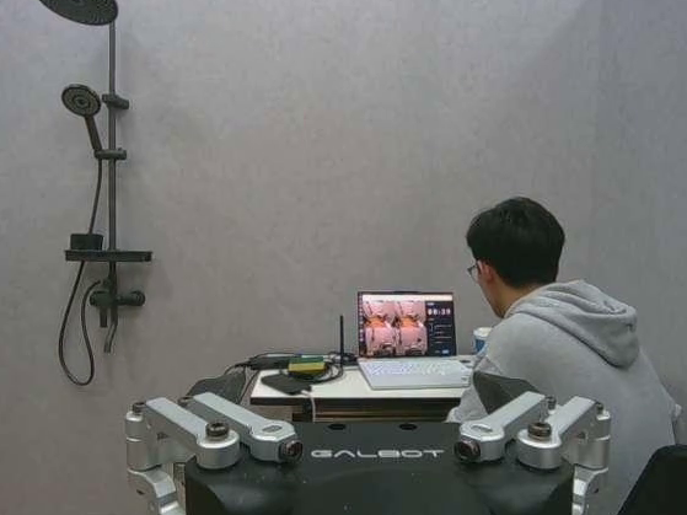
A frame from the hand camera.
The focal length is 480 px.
camera distance the point at (575, 225) minus the point at (569, 345): 3.5 ft.
camera distance the point at (165, 291) minus the point at (628, 375): 3.1 ft.
camera-to-point at (575, 148) distance: 6.2 ft.
camera range to the point at (430, 170): 6.1 ft.
the point at (154, 208) depth from viewpoint: 5.9 ft.
dist the point at (575, 225) to the point at (575, 148): 1.0 ft.
